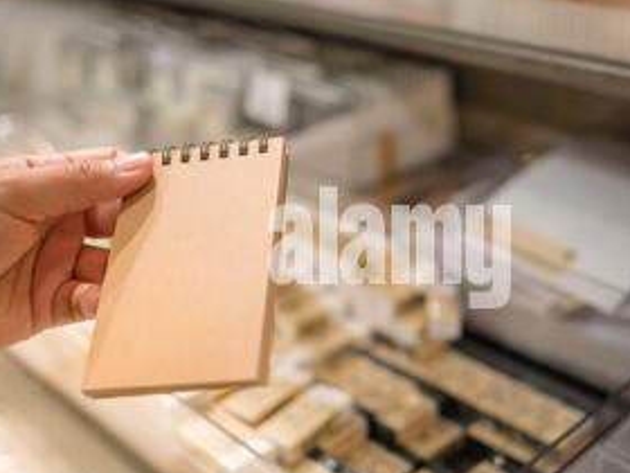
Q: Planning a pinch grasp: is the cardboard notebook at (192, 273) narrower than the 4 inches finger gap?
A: Yes
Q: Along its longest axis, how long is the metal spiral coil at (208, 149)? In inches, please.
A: 2.5
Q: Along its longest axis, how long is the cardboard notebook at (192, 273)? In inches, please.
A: 5.3
